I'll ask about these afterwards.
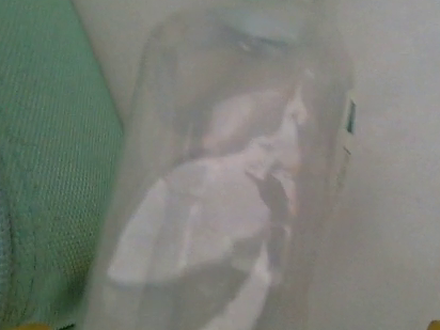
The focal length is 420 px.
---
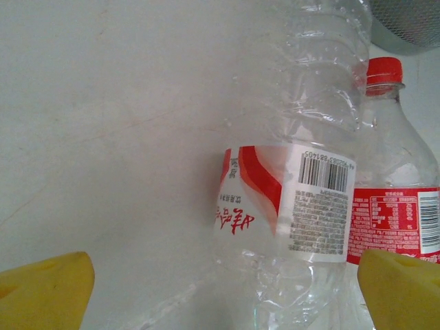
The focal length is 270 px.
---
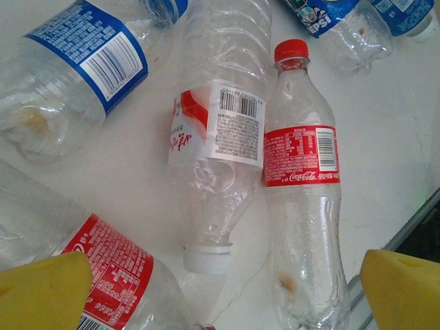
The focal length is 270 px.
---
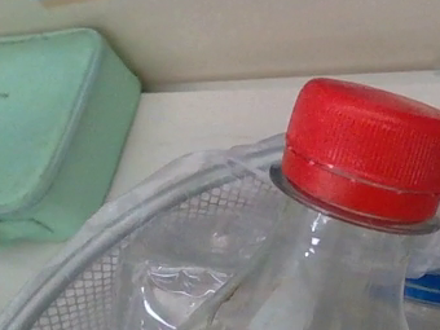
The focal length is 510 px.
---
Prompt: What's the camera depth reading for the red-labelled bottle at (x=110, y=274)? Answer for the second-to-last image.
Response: 5.2 inches

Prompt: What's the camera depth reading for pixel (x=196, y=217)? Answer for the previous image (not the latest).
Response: 6.8 inches

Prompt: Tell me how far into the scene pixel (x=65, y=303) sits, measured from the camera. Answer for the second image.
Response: 3.1 inches

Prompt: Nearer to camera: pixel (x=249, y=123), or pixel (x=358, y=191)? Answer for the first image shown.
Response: pixel (x=249, y=123)

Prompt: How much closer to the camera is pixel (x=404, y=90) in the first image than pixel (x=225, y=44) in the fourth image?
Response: 16.7 inches

